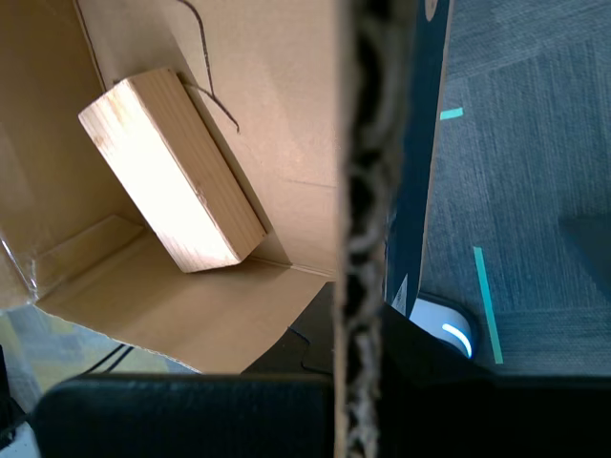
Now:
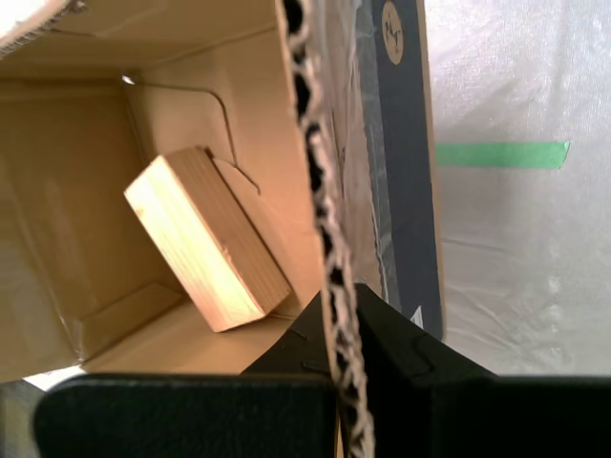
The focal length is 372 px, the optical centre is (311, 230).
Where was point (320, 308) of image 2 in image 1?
on the gripper
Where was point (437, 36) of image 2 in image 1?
out of view
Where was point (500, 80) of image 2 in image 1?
out of view
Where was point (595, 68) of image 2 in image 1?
out of view
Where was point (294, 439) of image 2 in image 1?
on the gripper
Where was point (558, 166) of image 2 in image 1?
out of view
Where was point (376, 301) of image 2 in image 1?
on the gripper
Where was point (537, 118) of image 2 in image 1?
out of view
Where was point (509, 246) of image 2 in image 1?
out of view
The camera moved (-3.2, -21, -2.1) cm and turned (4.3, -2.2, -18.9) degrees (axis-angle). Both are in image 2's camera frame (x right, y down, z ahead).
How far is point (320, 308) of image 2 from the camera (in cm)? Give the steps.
Same point in image 1: it moves with the camera, so can't triangulate
Estimated depth ≈ 8.4 cm
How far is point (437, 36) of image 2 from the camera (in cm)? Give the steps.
Same point in image 1: out of view, so can't triangulate
Estimated depth ≈ 27.6 cm
